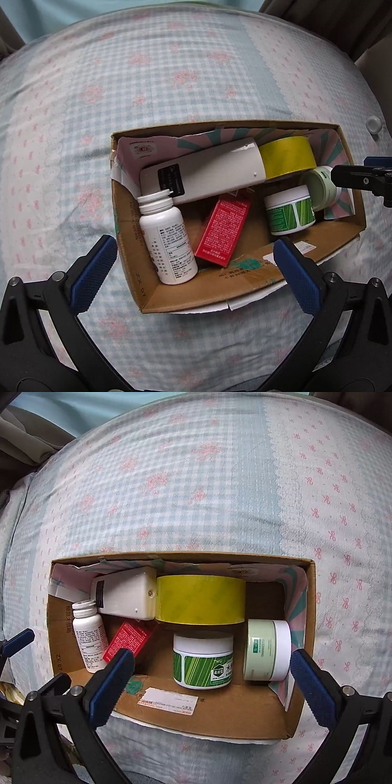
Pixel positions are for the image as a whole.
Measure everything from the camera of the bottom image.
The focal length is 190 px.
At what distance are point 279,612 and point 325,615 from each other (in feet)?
0.223

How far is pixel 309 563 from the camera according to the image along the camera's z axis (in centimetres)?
12.5

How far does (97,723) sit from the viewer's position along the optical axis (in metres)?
0.055

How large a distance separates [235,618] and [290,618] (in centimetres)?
5.9

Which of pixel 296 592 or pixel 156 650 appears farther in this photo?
pixel 156 650

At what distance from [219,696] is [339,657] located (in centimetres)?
17.8

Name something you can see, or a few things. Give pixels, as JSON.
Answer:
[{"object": "white lid", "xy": [282, 650]}, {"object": "green striped label", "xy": [203, 662]}]

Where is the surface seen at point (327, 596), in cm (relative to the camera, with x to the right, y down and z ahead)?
(17.0, 1.0, 19.6)

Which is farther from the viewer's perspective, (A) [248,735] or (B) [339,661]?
(B) [339,661]

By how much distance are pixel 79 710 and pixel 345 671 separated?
0.304 m

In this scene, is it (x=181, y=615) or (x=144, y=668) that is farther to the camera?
(x=144, y=668)

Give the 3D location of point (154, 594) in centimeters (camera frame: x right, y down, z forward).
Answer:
(-4.4, 0.7, 19.4)

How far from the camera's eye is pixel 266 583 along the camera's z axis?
0.684 ft

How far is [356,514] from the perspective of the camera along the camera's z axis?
17.6 centimetres

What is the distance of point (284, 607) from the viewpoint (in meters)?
0.199

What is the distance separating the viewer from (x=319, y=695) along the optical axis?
0.062 metres

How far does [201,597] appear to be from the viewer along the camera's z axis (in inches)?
6.51

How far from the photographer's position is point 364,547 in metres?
0.174
